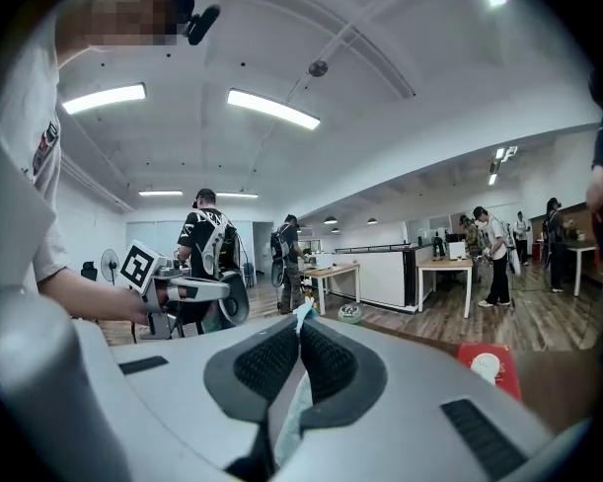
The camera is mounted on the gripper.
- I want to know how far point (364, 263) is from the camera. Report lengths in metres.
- 2.66 m or so.
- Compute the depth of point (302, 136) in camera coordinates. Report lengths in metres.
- Roughly 3.16 m.
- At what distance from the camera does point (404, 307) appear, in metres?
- I'd estimate 2.02 m.
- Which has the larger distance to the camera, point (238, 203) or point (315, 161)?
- Point (238, 203) lies farther out.
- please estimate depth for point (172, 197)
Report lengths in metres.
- 4.30 m.
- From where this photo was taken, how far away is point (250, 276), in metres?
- About 5.12 m from the camera.
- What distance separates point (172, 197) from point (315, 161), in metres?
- Looks like 5.12 m.
